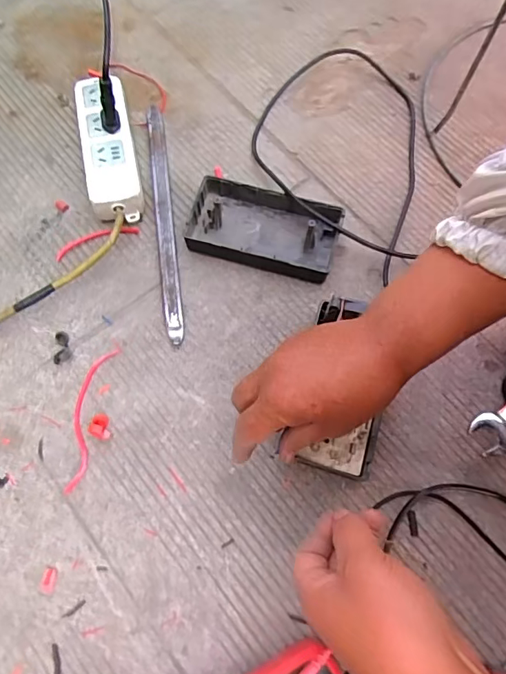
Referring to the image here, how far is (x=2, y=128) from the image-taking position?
1.849 feet

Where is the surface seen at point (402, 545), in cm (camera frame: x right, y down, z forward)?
(12.8, 17.9, 41.6)

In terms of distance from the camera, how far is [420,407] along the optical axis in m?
0.456

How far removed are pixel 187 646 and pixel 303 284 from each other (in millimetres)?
338

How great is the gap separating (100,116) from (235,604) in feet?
1.598

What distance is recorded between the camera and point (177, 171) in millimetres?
546

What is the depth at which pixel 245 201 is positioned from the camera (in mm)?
525

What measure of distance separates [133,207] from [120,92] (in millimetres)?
140

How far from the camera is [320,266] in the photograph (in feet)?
1.643

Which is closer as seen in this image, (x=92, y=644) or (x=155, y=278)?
(x=92, y=644)

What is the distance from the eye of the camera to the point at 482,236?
10.33 inches

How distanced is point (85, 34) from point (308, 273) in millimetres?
437

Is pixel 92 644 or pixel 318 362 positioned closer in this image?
pixel 318 362

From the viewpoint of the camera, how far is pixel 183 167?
54.7 cm

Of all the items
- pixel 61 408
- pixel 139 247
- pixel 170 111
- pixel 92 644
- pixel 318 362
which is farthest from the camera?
pixel 170 111

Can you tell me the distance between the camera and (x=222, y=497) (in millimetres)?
429

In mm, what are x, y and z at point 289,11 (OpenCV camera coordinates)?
(47, -420, 625)

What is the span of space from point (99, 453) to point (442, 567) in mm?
314

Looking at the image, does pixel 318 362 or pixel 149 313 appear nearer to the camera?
pixel 318 362

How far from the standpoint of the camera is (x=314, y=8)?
625 millimetres

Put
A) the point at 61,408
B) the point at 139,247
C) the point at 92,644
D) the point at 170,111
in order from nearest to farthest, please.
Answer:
the point at 92,644 → the point at 61,408 → the point at 139,247 → the point at 170,111

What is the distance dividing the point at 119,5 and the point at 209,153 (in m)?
0.262

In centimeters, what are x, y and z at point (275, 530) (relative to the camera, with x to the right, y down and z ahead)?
(1.9, 16.8, 42.1)
